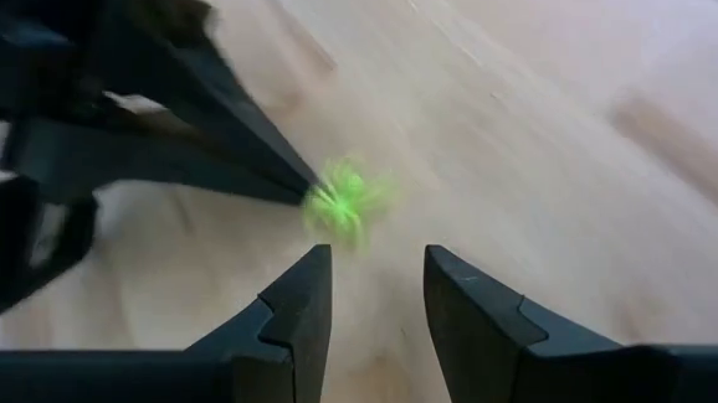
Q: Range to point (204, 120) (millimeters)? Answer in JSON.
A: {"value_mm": 122}
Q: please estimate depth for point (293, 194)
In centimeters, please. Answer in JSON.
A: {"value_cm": 13.7}
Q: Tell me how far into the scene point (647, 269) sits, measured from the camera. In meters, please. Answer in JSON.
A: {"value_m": 0.099}
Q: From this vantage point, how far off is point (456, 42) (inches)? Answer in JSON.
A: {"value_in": 5.5}
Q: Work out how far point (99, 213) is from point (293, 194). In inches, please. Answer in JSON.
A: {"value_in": 4.7}
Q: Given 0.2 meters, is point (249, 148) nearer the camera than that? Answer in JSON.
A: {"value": true}
